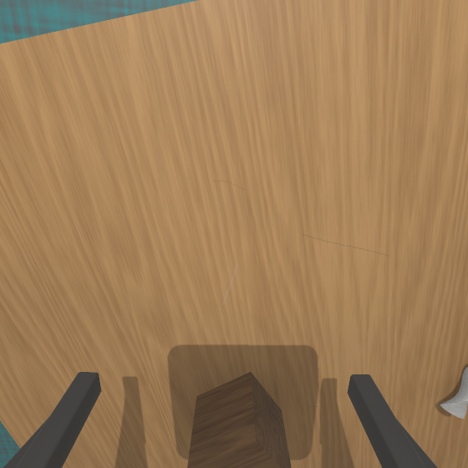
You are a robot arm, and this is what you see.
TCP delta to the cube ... 1 cm to the right; 3 cm down; 1 cm forward
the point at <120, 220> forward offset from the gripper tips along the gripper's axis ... 3 cm
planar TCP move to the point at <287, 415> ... 3 cm to the right; 6 cm down
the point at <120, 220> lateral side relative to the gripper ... left
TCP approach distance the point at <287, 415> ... 4 cm
